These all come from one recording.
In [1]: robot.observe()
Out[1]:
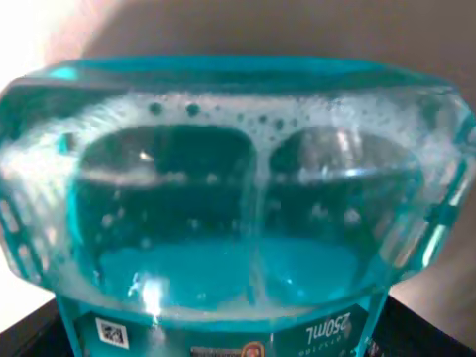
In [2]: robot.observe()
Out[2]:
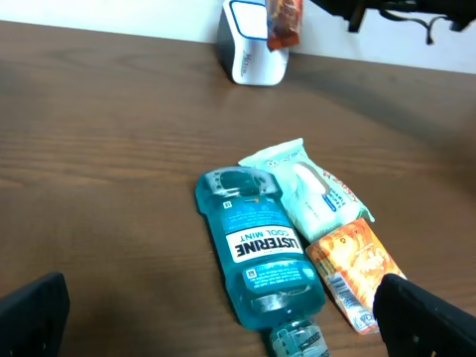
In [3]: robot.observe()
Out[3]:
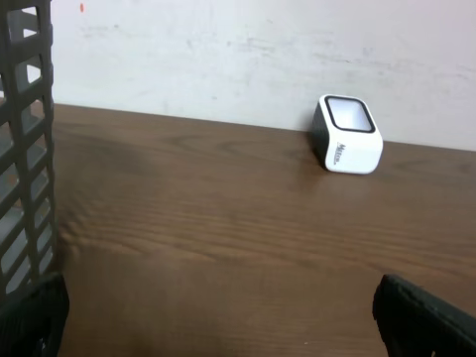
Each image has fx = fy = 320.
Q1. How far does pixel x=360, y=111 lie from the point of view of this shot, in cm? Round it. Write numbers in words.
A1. fifty-four centimetres

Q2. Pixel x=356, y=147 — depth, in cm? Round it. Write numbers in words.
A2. fifty centimetres

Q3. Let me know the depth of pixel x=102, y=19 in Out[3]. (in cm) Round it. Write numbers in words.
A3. fifty-one centimetres

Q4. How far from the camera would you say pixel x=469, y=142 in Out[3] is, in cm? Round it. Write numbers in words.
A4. sixty-eight centimetres

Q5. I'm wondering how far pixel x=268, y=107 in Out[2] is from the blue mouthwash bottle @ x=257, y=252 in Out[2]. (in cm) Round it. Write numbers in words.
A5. twenty-eight centimetres

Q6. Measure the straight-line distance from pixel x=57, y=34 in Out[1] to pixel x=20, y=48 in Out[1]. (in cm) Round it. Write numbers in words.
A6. one centimetre

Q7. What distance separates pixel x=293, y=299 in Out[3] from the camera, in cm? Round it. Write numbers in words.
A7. thirty centimetres

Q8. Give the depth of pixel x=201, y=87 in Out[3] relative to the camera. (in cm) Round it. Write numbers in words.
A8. fifty-eight centimetres

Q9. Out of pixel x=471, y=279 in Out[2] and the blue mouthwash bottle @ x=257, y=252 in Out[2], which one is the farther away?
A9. pixel x=471, y=279 in Out[2]

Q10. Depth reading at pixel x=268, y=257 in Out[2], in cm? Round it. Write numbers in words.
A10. twenty-three centimetres

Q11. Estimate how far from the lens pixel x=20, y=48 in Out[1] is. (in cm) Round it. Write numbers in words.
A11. seven centimetres

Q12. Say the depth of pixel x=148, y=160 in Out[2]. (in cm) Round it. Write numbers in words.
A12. thirty-two centimetres

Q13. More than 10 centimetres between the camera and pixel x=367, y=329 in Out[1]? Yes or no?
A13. no

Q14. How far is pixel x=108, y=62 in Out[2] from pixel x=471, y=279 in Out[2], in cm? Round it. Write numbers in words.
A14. fifty centimetres

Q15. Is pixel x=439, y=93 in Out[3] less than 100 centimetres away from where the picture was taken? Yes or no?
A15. yes

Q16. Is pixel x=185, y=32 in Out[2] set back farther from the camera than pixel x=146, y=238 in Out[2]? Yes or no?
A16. yes

